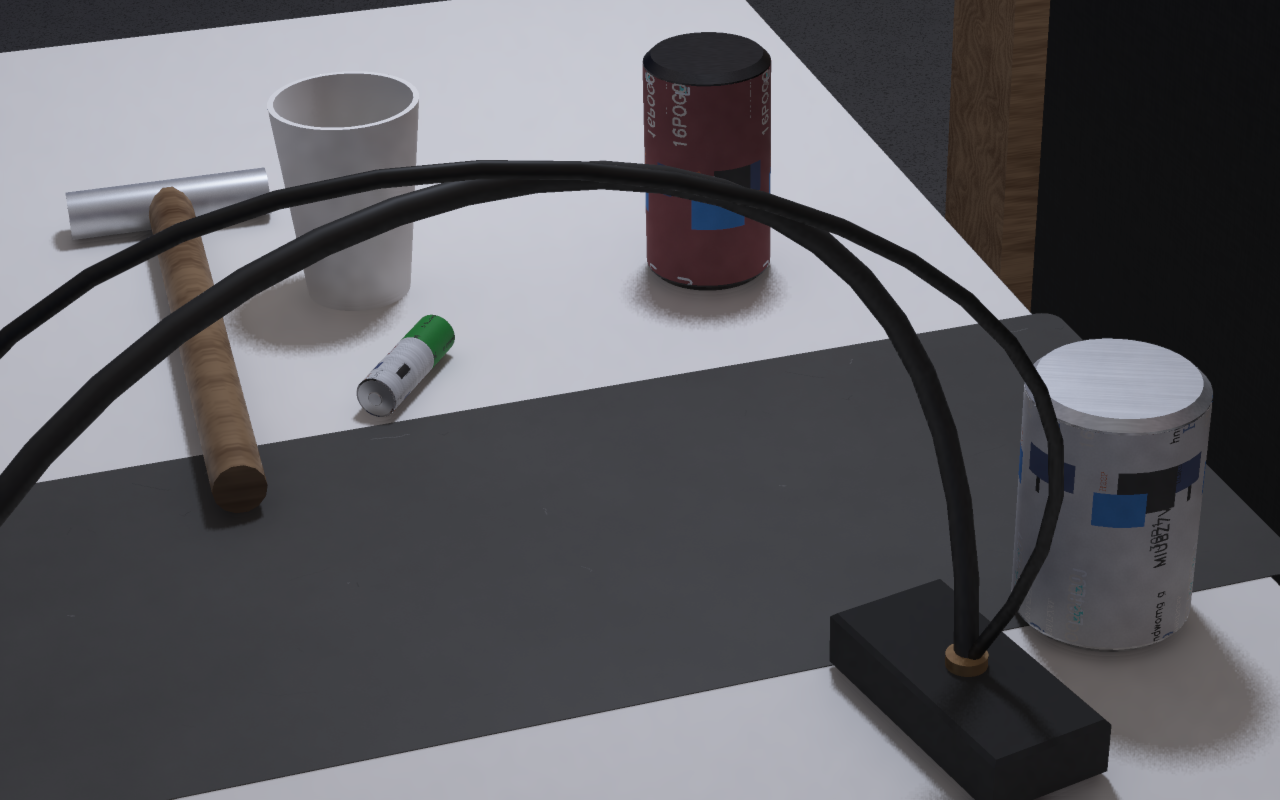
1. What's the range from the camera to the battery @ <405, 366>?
Depth: 119.6 centimetres.
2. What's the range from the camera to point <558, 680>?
Depth: 100.0 centimetres.
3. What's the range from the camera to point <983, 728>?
Depth: 92.4 centimetres.
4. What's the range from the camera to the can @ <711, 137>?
Depth: 125.2 centimetres.
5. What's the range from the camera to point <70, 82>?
Depth: 157.2 centimetres.
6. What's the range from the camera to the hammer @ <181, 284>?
Depth: 126.4 centimetres.
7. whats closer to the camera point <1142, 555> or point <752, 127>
Point <1142, 555> sits closer.
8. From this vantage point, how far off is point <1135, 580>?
Roughly 98.7 centimetres from the viewpoint.
